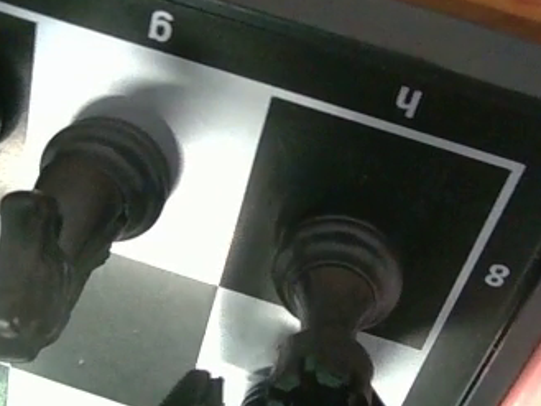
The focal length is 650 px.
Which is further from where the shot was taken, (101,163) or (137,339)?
(137,339)

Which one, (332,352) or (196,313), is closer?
(332,352)

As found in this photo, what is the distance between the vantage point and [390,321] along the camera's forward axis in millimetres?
95

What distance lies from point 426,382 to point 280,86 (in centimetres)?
5.1

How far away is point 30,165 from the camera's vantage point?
9.3 centimetres

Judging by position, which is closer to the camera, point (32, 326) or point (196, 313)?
point (32, 326)

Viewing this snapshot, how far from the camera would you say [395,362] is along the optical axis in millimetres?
98

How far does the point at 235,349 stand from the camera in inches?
4.04

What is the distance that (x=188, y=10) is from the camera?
77mm

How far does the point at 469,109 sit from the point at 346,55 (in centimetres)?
1.6

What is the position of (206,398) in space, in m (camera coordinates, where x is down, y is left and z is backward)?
(0.024, 0.008, -0.079)

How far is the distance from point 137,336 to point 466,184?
2.24 inches

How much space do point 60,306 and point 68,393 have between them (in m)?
0.05

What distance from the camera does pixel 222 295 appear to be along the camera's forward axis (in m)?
0.10

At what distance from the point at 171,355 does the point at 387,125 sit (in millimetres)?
53

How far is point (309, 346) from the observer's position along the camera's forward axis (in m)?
0.07

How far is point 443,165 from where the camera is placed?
8.1cm

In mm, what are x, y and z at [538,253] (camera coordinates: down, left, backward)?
(7, -36, -85)

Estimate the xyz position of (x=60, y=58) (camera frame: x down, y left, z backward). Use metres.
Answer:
(-0.019, 0.027, -0.083)

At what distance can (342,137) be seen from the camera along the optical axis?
8.2cm
